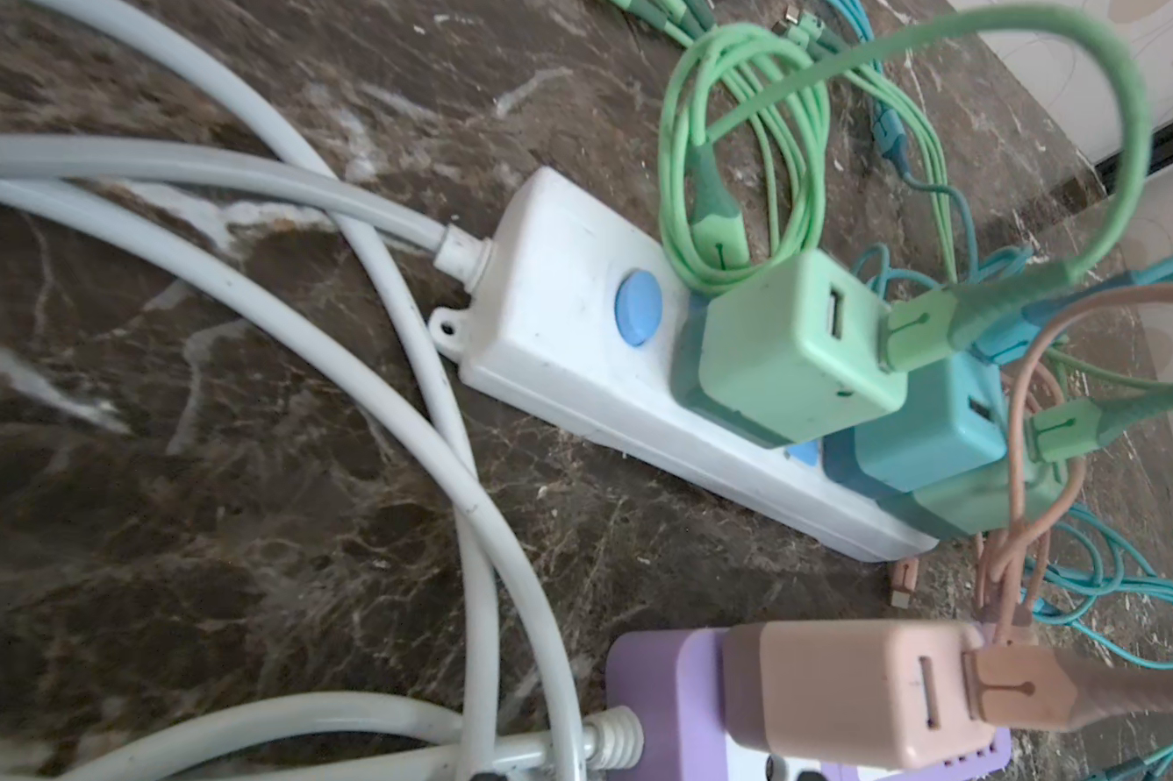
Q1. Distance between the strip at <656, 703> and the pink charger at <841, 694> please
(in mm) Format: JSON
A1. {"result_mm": 45}

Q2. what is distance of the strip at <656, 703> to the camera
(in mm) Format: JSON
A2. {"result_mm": 141}

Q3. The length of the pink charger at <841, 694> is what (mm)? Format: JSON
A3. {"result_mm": 53}

